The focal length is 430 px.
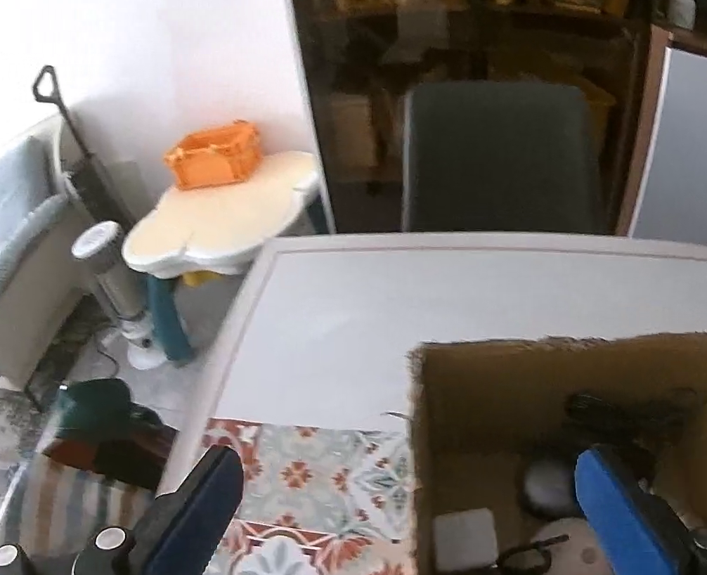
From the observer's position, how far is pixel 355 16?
89.8cm

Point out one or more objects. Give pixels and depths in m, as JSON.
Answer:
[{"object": "small white square block", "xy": [465, 541], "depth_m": 0.246}, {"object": "open brown cardboard box", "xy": [484, 473], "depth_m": 0.307}, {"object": "white table", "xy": [485, 302], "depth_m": 0.464}, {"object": "patterned tile-print cloth", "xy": [302, 555], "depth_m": 0.294}]

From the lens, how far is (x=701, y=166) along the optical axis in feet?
2.512

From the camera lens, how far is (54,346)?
1.649 metres

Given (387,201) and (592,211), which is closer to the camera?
(592,211)

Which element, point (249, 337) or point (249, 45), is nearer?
point (249, 337)

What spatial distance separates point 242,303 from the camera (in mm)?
534

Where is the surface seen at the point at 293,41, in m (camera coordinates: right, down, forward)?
(-0.160, -0.592, 0.914)

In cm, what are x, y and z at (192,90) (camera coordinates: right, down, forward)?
(-60.1, -72.1, 138.5)

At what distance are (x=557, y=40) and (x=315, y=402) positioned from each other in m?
1.031

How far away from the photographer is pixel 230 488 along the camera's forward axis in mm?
100

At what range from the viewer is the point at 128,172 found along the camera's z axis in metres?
1.665

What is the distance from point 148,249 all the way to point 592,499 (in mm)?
1291

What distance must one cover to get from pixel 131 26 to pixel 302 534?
168.9cm

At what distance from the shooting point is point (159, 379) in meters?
1.444

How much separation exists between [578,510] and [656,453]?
0.101 metres

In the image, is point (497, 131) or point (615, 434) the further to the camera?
point (497, 131)

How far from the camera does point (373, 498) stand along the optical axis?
322 mm
